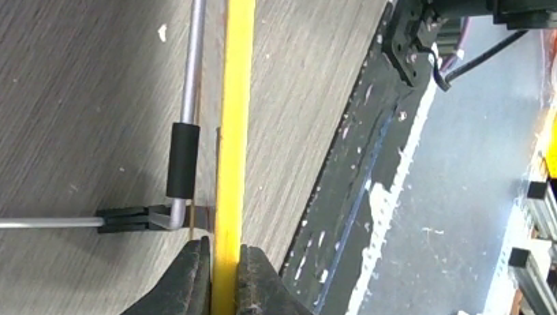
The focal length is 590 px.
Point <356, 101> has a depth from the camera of 51.8 centimetres.
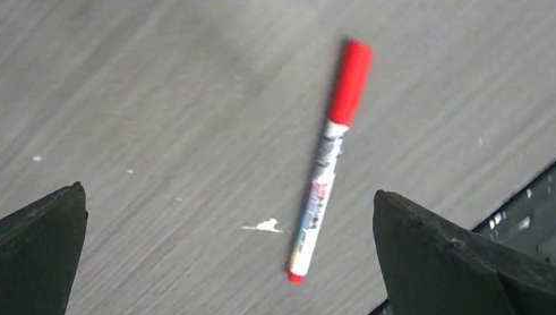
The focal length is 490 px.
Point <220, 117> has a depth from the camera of 24.5 centimetres.
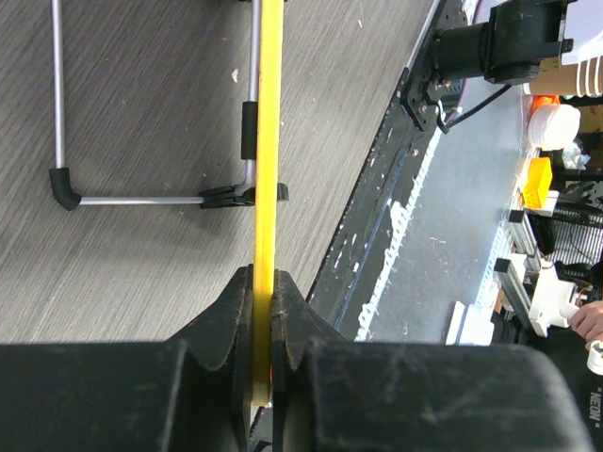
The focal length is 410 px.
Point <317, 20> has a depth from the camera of 38.0 centimetres.
